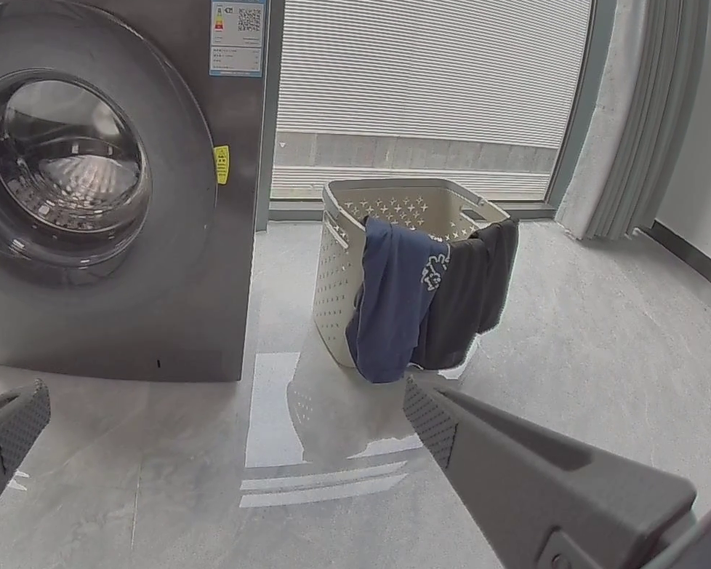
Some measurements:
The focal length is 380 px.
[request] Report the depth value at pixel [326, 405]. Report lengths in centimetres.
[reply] 78.7 centimetres
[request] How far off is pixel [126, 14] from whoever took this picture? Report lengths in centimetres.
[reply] 30.4 centimetres
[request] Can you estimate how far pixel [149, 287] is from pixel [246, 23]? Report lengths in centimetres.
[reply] 42.3 centimetres
